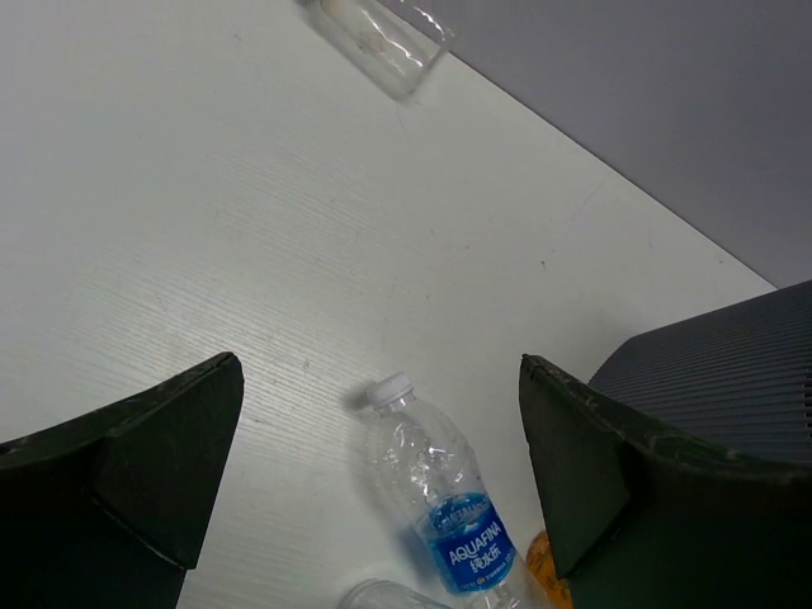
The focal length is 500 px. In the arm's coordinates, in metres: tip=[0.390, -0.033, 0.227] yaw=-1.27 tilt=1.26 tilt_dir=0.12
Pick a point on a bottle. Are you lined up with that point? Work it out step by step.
Bottle: pixel (426, 468)
Going straight down, the gripper lands at: (237, 425)
Gap right in the image ≈ 0.123 m
Gap up in the image ≈ -0.026 m
Image right, in the arm's axes = (cos(yaw), sin(yaw)) = (cos(-1.27), sin(-1.27)) = (0.296, -0.955)
Image up, in the arm's axes = (-sin(yaw), cos(yaw)) = (0.955, 0.296)
Move = gap right × image right + gap up × image up = 0.123 × (0.296, -0.955) + (-0.026) × (0.955, 0.296) = (0.012, -0.125) m
New position = tip + move = (0.390, -0.033) + (0.012, -0.125) = (0.402, -0.158) m
Distance to move = √(0.012² + (-0.125)²) = 0.126 m
Lined up (within 0.02 m)? 0.126 ≥ 0.02, so no
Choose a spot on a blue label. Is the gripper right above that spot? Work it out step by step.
Blue label: pixel (475, 552)
Going straight down, the gripper lands at: (237, 425)
Gap right in the image ≈ 0.146 m
Gap up in the image ≈ -0.078 m
Image right, in the arm's axes = (cos(yaw), sin(yaw)) = (cos(-1.27), sin(-1.27)) = (0.296, -0.955)
Image up, in the arm's axes = (-sin(yaw), cos(yaw)) = (0.955, 0.296)
Move = gap right × image right + gap up × image up = 0.146 × (0.296, -0.955) + (-0.078) × (0.955, 0.296) = (-0.031, -0.163) m
New position = tip + move = (0.390, -0.033) + (-0.031, -0.163) = (0.359, -0.196) m
Distance to move = √((-0.031)² + (-0.163)²) = 0.166 m
Lined up (within 0.02 m)? 0.166 ≥ 0.02, so no
